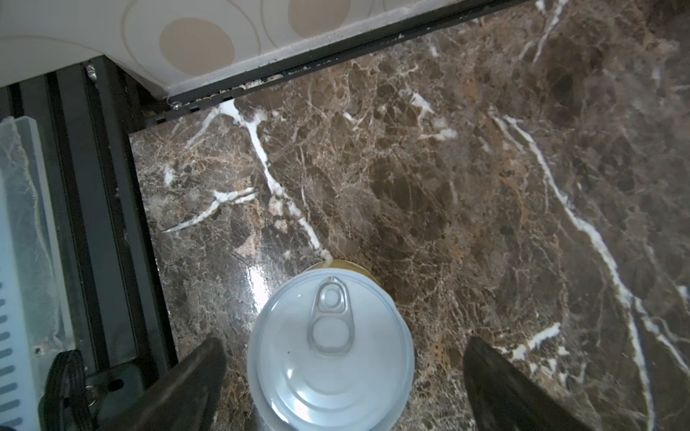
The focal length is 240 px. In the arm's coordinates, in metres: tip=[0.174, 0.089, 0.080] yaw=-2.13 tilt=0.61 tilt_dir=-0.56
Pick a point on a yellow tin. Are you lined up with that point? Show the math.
Yellow tin: at (331, 355)
Where the gripper would land, going straight down: (339, 339)
Gap right in the image ~ -0.004 m
Gap up in the image ~ -0.006 m
Image right, in the arm's axes = (cos(yaw), sin(yaw)) = (cos(-2.13), sin(-2.13)) = (-0.531, -0.848)
Image up, in the arm's axes = (-sin(yaw), cos(yaw)) = (0.848, -0.531)
Move = gap right * image right + gap up * image up = -0.004 * (-0.531, -0.848) + (-0.006) * (0.848, -0.531) = (-0.003, 0.007) m
Target = tip + move = (0.174, 0.089) + (-0.003, 0.007) = (0.171, 0.096) m
Distance to move = sqrt((-0.003)**2 + 0.007**2) = 0.008 m
Lined up (within 0.02 m)? 0.008 < 0.02, so yes
